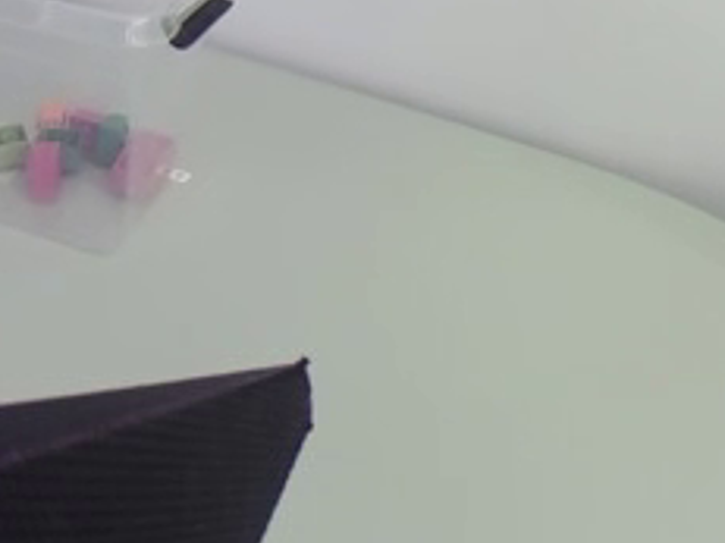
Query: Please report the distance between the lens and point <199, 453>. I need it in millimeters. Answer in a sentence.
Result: The camera sees point <199, 453> at a depth of 78 millimeters.
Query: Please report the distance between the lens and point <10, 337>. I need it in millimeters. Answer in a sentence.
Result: The camera sees point <10, 337> at a depth of 402 millimeters.
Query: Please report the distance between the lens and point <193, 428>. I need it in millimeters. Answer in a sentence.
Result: The camera sees point <193, 428> at a depth of 77 millimeters.
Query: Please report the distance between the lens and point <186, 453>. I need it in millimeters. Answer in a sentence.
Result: The camera sees point <186, 453> at a depth of 76 millimeters.
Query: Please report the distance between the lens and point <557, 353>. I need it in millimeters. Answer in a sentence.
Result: The camera sees point <557, 353> at a depth of 488 millimeters.
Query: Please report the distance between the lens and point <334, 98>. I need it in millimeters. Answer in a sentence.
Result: The camera sees point <334, 98> at a depth of 751 millimeters.
